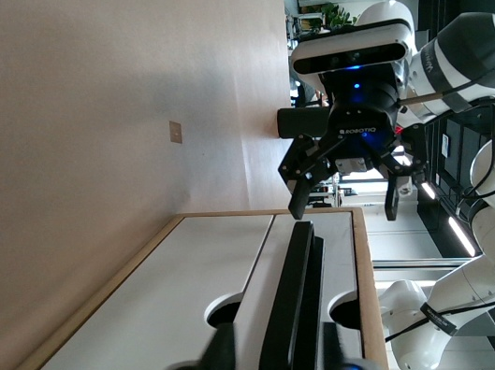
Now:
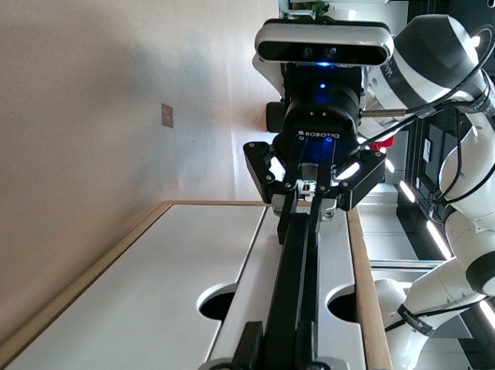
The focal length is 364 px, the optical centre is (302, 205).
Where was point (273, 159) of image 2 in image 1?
moved
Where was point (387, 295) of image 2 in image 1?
[407, 295]
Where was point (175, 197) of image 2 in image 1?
[187, 210]
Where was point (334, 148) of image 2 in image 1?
moved
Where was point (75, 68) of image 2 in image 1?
[83, 97]
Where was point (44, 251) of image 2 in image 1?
[61, 271]
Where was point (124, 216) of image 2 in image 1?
[137, 232]
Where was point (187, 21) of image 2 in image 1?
[191, 39]
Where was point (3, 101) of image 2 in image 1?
[17, 134]
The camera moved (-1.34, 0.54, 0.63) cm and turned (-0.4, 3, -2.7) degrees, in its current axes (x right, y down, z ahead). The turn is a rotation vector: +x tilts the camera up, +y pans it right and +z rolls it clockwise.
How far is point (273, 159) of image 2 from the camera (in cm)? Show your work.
In image 1: it moved, so can't triangulate
Estimated depth ~ 31.8 cm
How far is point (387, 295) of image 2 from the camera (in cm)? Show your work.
In image 1: (407, 295)
Lens distortion: small
Corrected for the turn = (407, 295) rotated by (0.4, -3, 2.7) degrees = (382, 295)
Parallax in x = 382 - 387 = -5 px, too small to triangulate
Estimated depth ~ 88.1 cm
